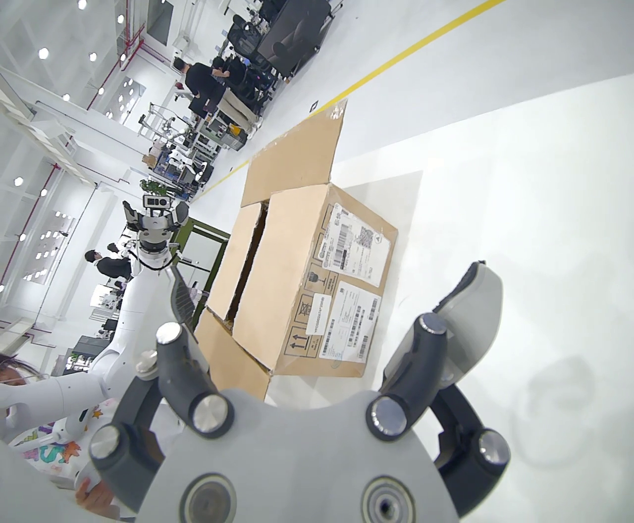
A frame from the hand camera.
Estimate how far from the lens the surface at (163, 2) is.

516.9 centimetres

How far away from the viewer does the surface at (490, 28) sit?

109.4 centimetres

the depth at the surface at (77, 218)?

530.6 centimetres

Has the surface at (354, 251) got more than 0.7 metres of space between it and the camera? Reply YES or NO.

NO

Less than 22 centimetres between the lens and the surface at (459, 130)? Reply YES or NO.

NO

